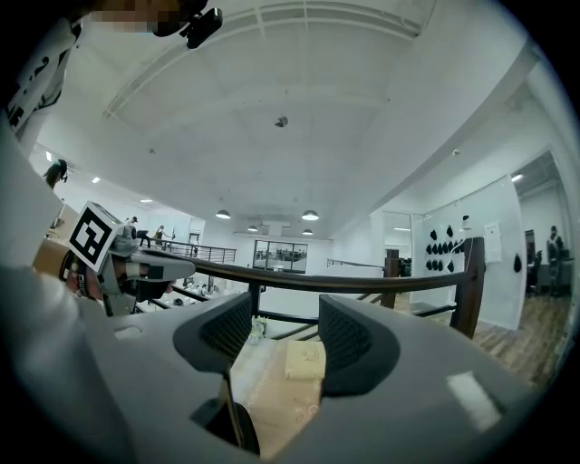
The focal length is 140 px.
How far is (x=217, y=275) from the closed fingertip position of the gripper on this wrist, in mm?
734

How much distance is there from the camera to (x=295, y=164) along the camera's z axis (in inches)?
129.03

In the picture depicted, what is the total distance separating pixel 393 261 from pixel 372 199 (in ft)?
3.821

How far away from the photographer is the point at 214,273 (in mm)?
691

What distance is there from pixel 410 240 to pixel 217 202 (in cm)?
641.1

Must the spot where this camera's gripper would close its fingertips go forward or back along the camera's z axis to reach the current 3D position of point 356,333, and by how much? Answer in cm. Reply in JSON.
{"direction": "back", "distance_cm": 5.5}

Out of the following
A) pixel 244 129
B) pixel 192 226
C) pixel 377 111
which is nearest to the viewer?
pixel 377 111

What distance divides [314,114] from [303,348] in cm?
296.8

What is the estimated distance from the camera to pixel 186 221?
479.8cm

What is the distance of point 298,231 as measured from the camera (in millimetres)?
6086

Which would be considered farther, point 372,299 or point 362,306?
point 372,299

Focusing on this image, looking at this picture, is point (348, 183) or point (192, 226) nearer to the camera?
point (348, 183)

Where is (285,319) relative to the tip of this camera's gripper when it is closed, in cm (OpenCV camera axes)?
(-1.1, 40.7, 51.2)

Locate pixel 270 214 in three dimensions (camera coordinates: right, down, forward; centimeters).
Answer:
(-79.4, -58.5, 566.8)

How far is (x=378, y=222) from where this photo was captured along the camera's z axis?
279.6 cm

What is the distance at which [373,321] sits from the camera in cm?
4.9

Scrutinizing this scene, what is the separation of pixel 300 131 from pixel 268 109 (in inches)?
29.77

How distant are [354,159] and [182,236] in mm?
6317

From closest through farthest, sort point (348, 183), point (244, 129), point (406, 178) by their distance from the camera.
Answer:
point (406, 178) < point (244, 129) < point (348, 183)

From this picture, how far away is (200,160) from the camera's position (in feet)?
10.319

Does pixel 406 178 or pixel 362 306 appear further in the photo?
pixel 406 178

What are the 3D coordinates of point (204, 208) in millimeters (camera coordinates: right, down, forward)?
(-3375, -771, 4919)

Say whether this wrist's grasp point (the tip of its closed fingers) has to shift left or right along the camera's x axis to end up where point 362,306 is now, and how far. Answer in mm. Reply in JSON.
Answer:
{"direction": "right", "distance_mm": 47}

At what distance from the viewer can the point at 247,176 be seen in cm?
377.0

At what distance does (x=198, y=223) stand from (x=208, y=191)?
5.237 feet

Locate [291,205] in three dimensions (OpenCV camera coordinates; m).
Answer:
(0.067, -0.865, 5.092)

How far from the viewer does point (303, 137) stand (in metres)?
2.528
